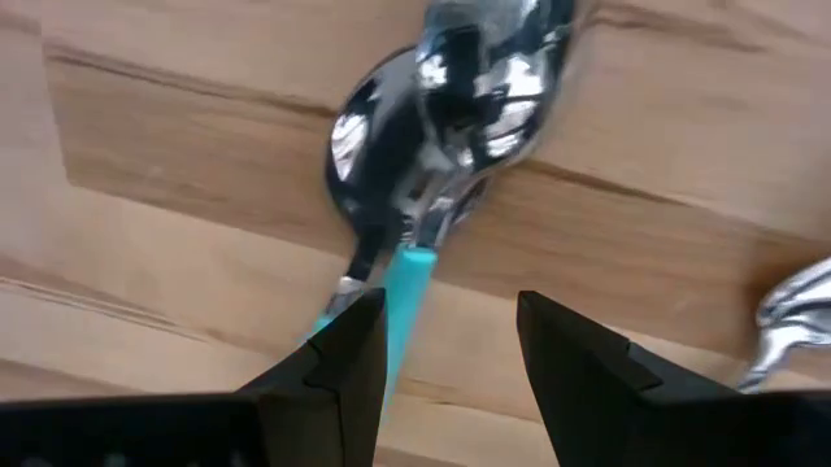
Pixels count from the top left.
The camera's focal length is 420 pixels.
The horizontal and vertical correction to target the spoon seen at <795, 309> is 9.5 cm to the right and 0.6 cm down.
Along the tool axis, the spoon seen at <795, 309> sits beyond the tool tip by 0.8 cm.
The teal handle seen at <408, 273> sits 1.9 cm from the gripper's fingertips.
